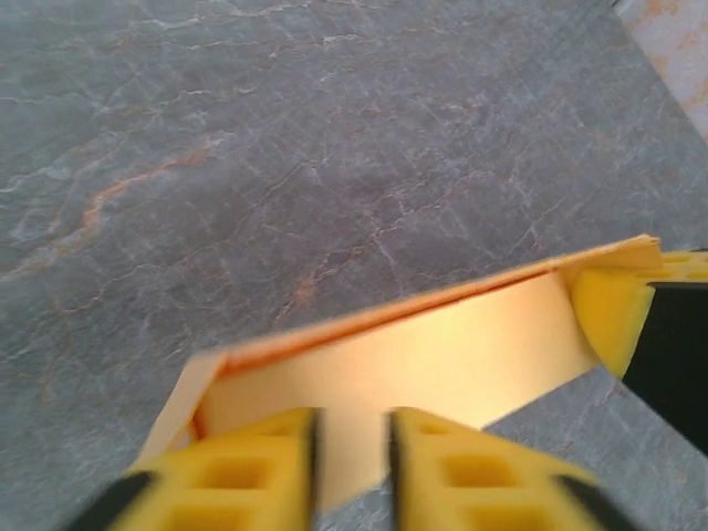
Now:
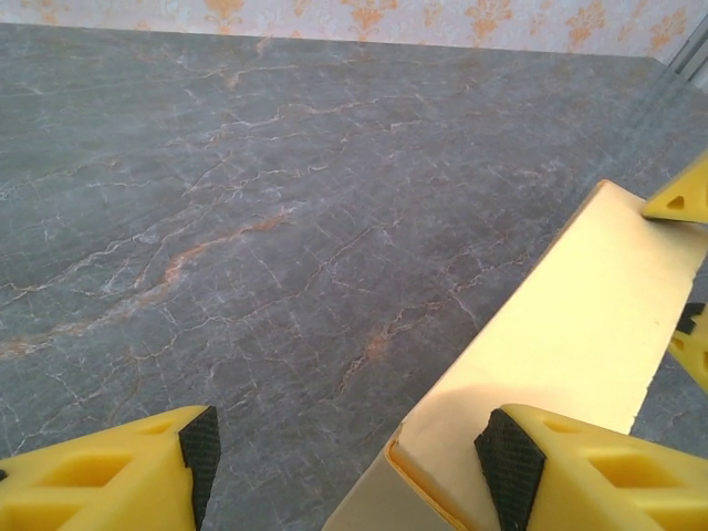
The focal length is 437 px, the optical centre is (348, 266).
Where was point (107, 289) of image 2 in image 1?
[18, 234]
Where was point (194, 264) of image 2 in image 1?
[114, 205]
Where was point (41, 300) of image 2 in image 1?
out of view
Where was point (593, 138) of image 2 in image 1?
[518, 70]
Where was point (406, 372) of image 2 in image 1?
[329, 315]
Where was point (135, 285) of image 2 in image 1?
[50, 230]
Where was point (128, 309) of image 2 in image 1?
[47, 257]
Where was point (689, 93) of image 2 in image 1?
[610, 22]
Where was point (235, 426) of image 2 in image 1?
[173, 373]
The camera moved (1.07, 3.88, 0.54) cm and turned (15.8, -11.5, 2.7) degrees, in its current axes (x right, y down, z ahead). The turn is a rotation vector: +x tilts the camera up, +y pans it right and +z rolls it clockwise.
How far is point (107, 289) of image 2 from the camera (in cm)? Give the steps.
In image 1: (18, 234)
Lens distortion: small
Without the rotation = (18, 234) rotated by (-15.8, 11.5, -2.7) degrees = (136, 365)
Disparity in y = 365 - 289 = 76 px
Pixels from centre = 365 - 266 = 99 px
Depth = (focal length * move down - pixels from centre * move ahead) / disparity = (437 * 3.88 - 99 * 0.54) / 76 = (1695.56 - 53.46) / 76 = 1642.1 / 76 = 21.6 cm
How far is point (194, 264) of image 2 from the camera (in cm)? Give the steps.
In image 1: (114, 205)
Lens distortion: small
Without the rotation = (114, 205) rotated by (-15.8, 11.5, -2.7) degrees = (217, 335)
Disparity in y = 335 - 264 = 71 px
Pixels from centre = 335 - 266 = 69 px
Depth = (focal length * move down - pixels from centre * move ahead) / disparity = (437 * 3.88 - 69 * 0.54) / 71 = (1695.56 - 37.26) / 71 = 1658.3 / 71 = 23.4 cm
